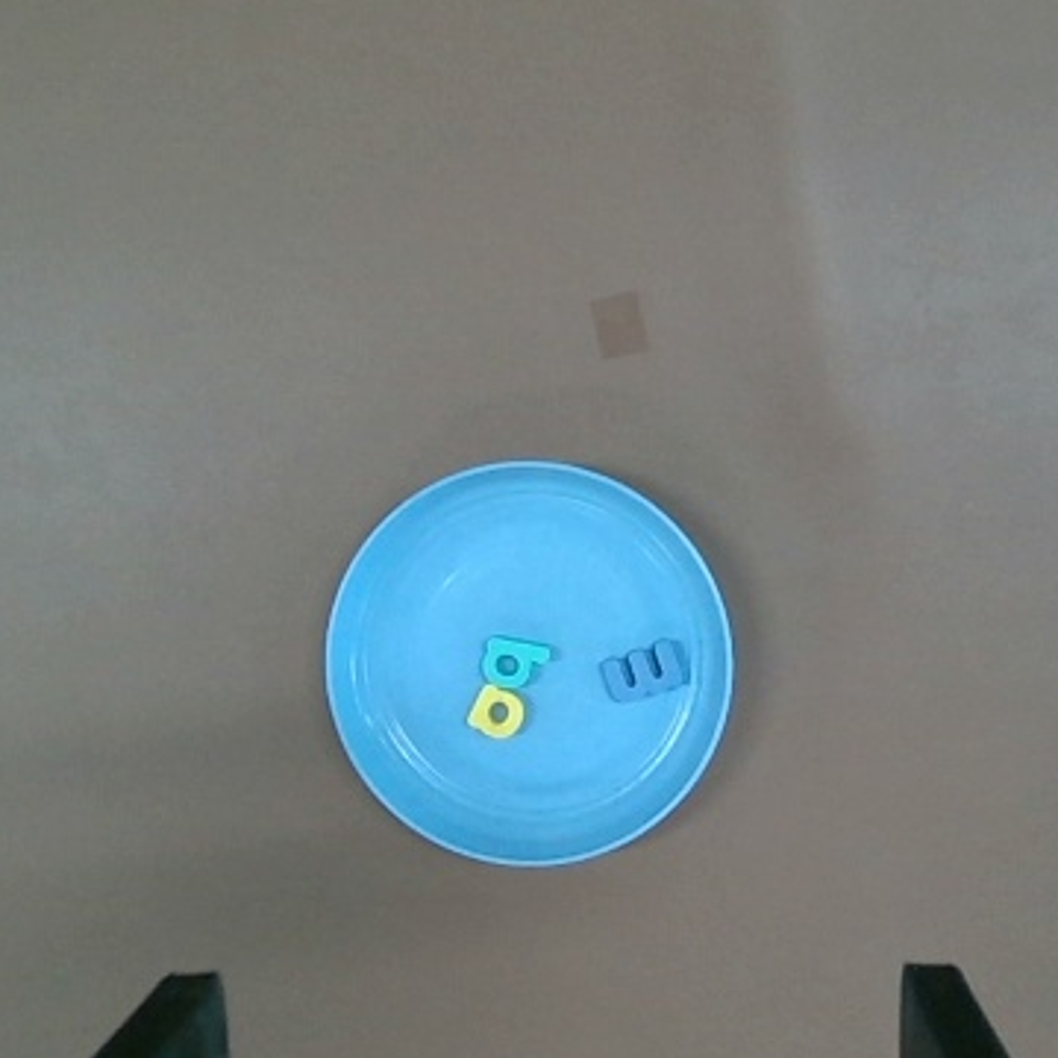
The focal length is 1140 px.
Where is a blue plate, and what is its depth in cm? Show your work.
Position in the image: (551, 768)
Edge pixels: (327, 664), (733, 664)
Apparent size = 733 − 327 = 406 px
True size ≈ 19.7 cm
Distance = focal length × true size ÷ apparent size = 1140 × 19.7 ÷ 406 = 55.3 cm
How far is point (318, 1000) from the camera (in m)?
0.591
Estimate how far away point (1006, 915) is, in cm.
57.4
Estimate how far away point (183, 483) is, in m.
0.575
